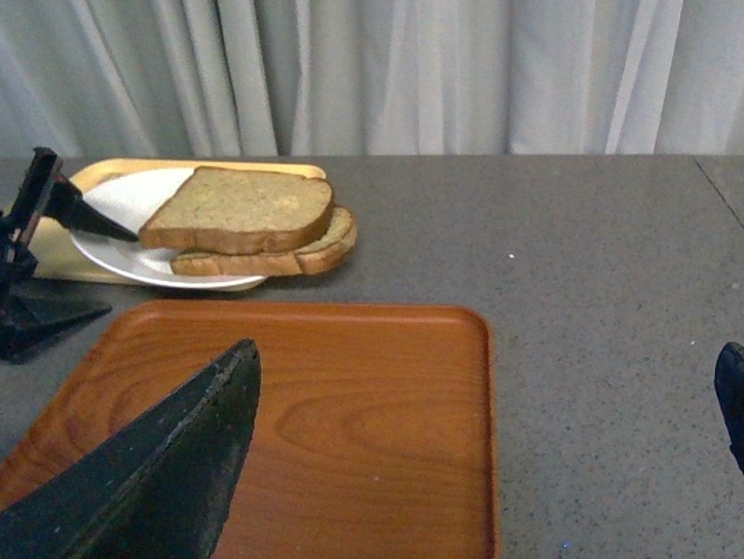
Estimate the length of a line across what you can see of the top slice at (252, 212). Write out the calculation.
True size ≈ 15.1 cm
Edges: (161, 205), (330, 219)
Size in the image = √((330 − 161)² + (219 − 205)²) = 170 px
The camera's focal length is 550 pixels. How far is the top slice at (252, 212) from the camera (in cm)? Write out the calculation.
Distance from the camera = focal length × true size ÷ size in the image = 550 × 15.1 ÷ 170 = 48.9 cm
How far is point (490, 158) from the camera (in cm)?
70.1
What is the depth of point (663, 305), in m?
0.462
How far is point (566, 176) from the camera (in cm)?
65.5
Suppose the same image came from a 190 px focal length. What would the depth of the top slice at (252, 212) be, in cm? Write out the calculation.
Distance from the camera = focal length × true size ÷ size in the image = 190 × 15.1 ÷ 170 = 16.9 cm
